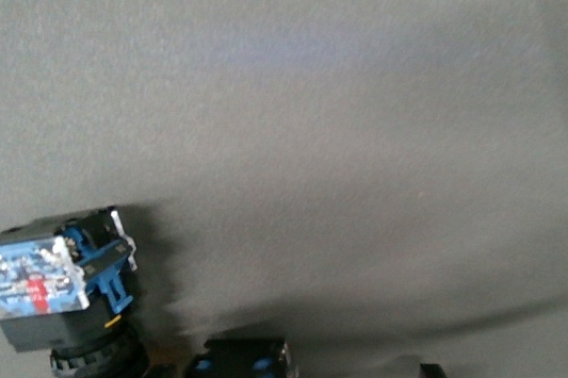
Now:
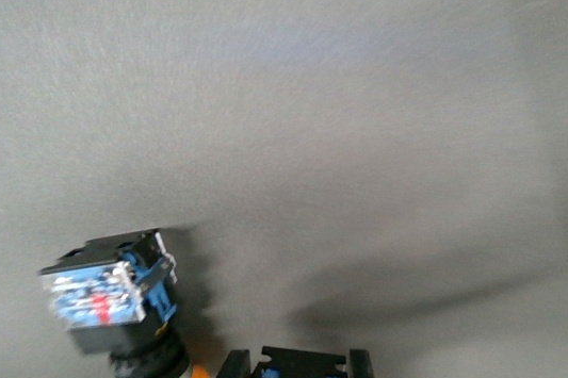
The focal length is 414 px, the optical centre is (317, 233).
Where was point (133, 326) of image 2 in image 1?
[75, 316]
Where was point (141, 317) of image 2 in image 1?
[84, 306]
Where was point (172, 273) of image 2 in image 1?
[130, 259]
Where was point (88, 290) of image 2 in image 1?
[22, 270]
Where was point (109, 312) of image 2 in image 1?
[46, 299]
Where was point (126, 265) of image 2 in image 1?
[69, 243]
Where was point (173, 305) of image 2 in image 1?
[128, 295]
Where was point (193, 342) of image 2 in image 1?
[155, 343]
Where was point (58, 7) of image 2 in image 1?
out of view
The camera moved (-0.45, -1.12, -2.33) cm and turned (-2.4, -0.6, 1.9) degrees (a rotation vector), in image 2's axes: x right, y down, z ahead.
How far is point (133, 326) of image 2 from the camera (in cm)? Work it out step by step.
Match in image 1: (75, 316)
Lens distortion: small
With the camera's turn undone = (75, 316) rotated by (2.4, 0.6, -1.9) degrees = (85, 305)
Shift in x = 85 − 133 = -48 px
Pixels from centre = 85 − 317 = -232 px
Depth = (focal length × move right − pixels from centre × move ahead) / shift = (414 × (-0.45) − (-232) × (-2.33)) / (-48) = (-186.3 − 540.56) / (-48) = -726.86 / (-48) = 15.1 cm
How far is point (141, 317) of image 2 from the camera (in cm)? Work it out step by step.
Match in image 1: (84, 306)
Lens distortion: small
With the camera's turn undone = (84, 306) rotated by (2.4, 0.6, -1.9) degrees = (93, 295)
Shift in x = 93 − 141 = -48 px
Pixels from centre = 93 − 317 = -224 px
Depth = (focal length × move right − pixels from centre × move ahead) / shift = (414 × (-0.45) − (-224) × (-2.33)) / (-48) = (-186.3 − 521.92) / (-48) = -708.22 / (-48) = 14.8 cm
